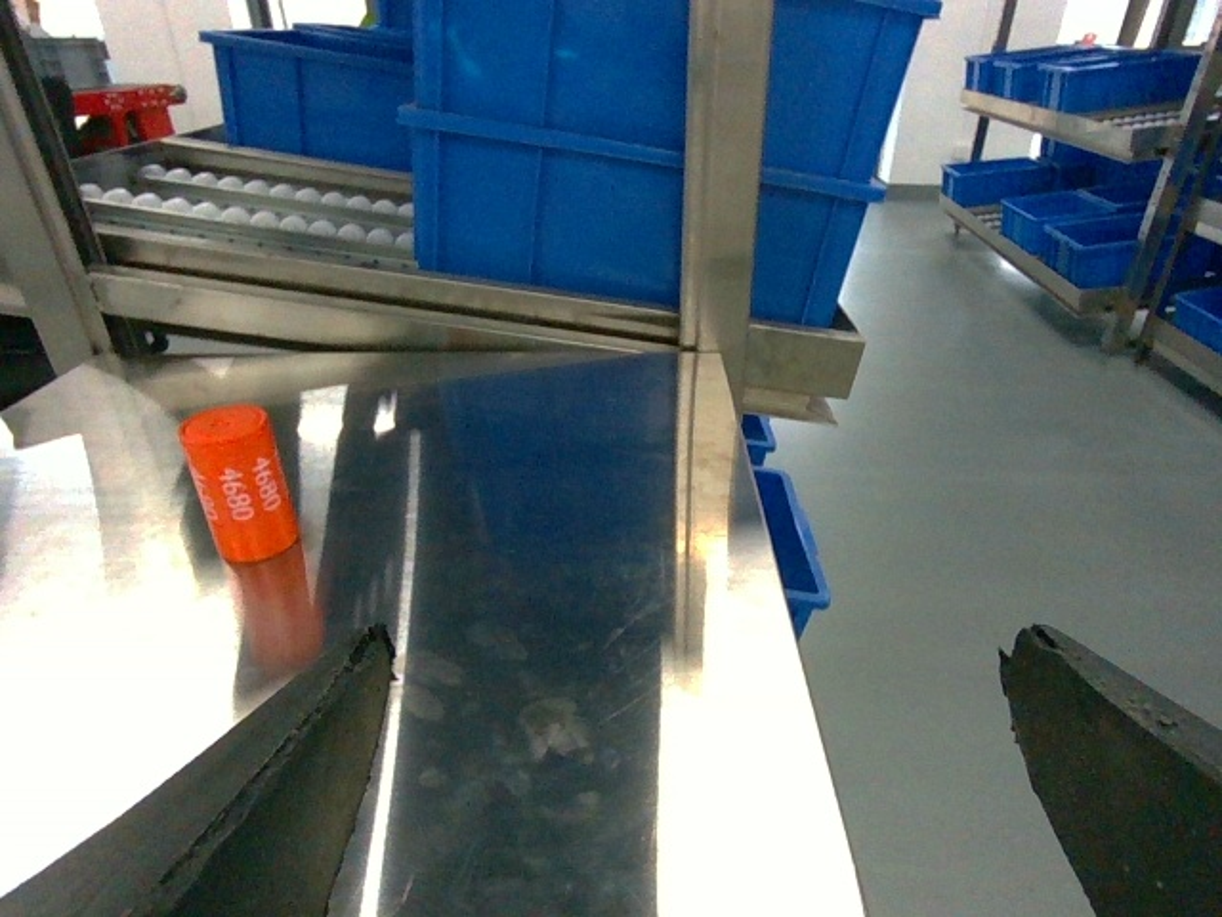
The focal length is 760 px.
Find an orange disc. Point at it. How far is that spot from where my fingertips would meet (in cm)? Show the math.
Where the fingertips would meet: at (692, 646), depth ≈ 10.1 cm
Orange disc: at (226, 440), depth ≈ 41.5 cm
Ahead = object depth - fingertip depth = 41.5 - 10.1 = 31.4 cm
Right of the fingertips ≈ -22.7 cm
Down from the fingertips ≈ -4.1 cm
Total distance = √(ahead² + right² + down²) = √(31.4² + (-22.7)² + (-4.1)²) = 39.0 cm
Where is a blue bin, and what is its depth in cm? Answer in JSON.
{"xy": [319, 94], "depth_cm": 114.2}
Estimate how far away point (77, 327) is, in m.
0.741
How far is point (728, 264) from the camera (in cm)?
69.8
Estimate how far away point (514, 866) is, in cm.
28.8
